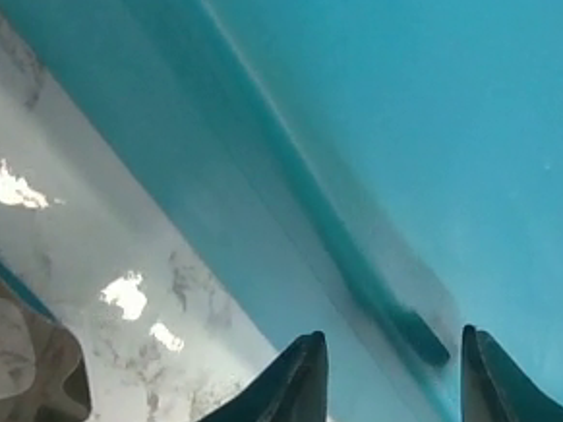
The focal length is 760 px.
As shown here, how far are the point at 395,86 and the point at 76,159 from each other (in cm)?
7.2

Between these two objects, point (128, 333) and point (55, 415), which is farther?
point (128, 333)

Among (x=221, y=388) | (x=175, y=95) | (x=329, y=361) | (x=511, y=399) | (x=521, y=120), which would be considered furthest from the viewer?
(x=221, y=388)

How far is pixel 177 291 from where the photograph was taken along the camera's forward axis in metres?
0.185

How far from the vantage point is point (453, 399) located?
15.0 cm

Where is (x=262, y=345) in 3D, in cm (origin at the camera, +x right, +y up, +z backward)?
(-0.5, -3.6, -20.3)

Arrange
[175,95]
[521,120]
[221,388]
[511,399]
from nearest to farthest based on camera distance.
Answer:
[511,399] < [175,95] < [521,120] < [221,388]

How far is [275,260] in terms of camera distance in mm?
154

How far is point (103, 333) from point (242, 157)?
0.216 ft

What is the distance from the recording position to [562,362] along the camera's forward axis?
0.562 feet

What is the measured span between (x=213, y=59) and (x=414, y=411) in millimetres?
86

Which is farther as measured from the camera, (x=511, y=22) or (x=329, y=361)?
(x=329, y=361)

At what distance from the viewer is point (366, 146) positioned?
0.132 meters

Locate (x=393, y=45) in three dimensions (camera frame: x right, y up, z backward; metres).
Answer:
(0.020, 0.029, -0.133)

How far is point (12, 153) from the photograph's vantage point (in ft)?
0.524

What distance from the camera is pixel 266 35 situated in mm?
120

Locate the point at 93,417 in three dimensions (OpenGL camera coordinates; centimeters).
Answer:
(-4.2, -4.7, -17.7)

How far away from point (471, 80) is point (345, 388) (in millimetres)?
82

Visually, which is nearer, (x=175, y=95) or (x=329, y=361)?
(x=175, y=95)

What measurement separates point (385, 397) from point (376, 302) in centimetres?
4.0

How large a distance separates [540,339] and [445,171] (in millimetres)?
51

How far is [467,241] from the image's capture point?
14.8cm

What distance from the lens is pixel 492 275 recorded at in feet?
0.503
